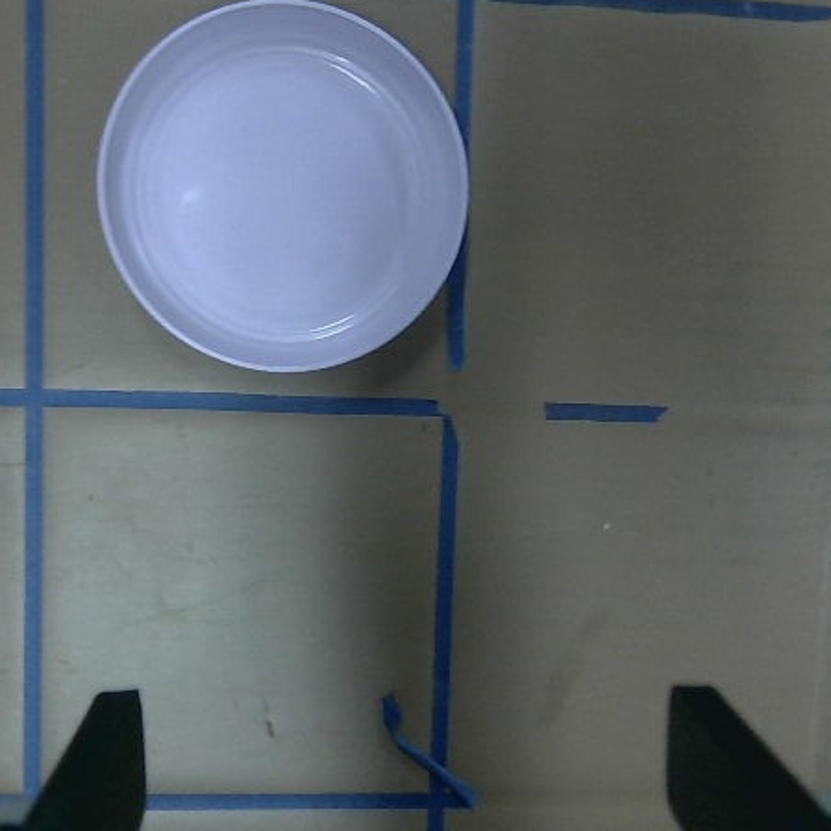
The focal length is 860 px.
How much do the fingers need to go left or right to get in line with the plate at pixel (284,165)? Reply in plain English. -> I need to move sideways to line up with the plate at pixel (284,165), and the move is 1.8 in to the left.
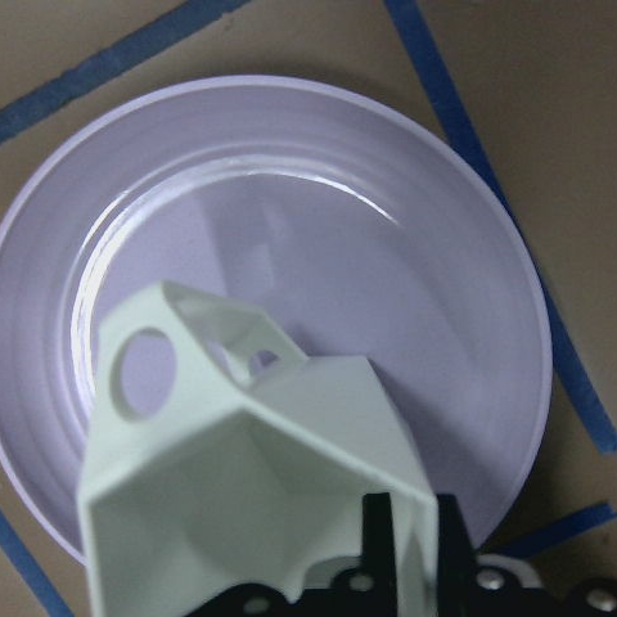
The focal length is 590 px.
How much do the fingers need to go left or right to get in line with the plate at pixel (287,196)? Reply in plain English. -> I need to move sideways to line up with the plate at pixel (287,196), and the move is 1.7 in to the left.
